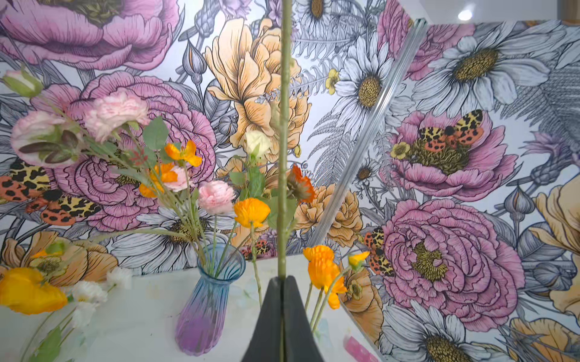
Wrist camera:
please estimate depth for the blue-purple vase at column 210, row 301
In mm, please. approximately 427mm
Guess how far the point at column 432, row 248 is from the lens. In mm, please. approximately 611mm
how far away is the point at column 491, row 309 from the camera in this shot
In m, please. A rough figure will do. approximately 0.50m
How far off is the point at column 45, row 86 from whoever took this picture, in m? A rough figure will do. approximately 0.35m
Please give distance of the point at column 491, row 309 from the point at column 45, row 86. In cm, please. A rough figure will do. approximately 104cm
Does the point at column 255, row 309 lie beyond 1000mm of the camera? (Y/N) N
